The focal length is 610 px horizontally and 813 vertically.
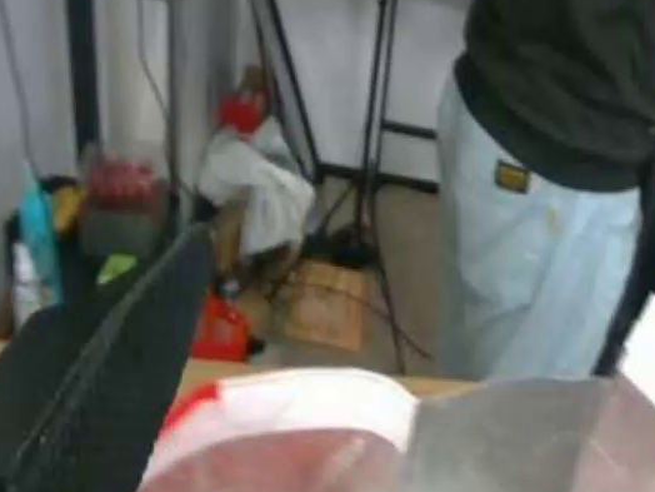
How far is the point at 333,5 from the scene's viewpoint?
9.006ft

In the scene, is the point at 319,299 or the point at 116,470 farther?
the point at 319,299

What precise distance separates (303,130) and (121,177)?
1439 millimetres

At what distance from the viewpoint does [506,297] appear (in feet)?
3.08

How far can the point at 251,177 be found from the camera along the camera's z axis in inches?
78.78

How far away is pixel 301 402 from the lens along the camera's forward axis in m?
0.31

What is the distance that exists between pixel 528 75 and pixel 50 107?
2.856 feet

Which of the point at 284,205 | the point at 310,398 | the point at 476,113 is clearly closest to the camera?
the point at 310,398

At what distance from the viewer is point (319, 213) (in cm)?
256.9

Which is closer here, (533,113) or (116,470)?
(116,470)

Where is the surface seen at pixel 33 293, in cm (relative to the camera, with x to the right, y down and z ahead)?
(-43.9, 5.5, 98.2)

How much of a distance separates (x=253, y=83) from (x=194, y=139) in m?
0.70

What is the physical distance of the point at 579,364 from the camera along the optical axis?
95.4 cm

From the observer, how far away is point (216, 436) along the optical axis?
0.974 feet

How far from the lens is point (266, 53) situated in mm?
2447

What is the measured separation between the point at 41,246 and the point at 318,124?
2.08m

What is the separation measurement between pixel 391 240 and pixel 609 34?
6.052ft

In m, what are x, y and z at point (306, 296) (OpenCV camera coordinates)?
(-0.064, 0.133, 2.153)

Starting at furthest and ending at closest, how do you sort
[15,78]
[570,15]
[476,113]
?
[15,78], [476,113], [570,15]

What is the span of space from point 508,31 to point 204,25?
1365 mm

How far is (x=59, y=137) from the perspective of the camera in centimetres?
124.2

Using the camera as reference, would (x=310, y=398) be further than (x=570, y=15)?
No

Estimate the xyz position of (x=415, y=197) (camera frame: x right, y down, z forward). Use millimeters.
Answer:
(436, -176, 2929)
